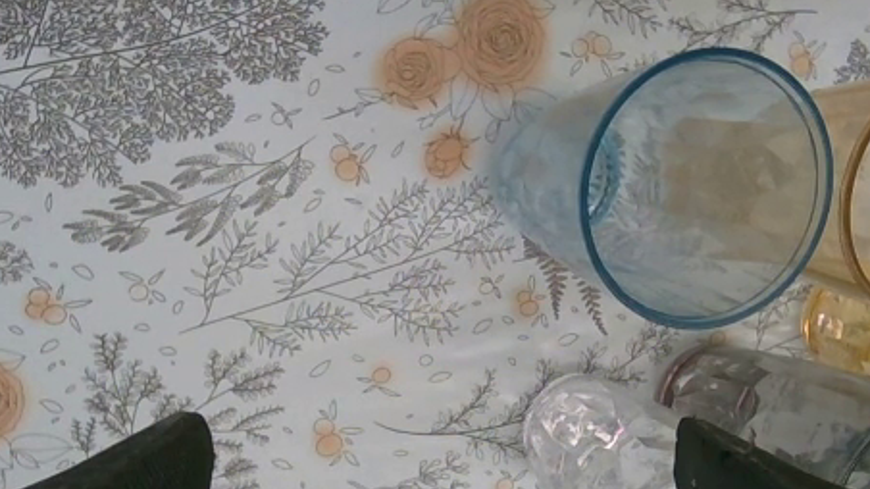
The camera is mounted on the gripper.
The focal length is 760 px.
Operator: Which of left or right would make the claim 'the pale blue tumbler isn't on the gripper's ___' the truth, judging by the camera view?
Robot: left
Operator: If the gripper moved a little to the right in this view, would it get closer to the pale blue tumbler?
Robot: yes
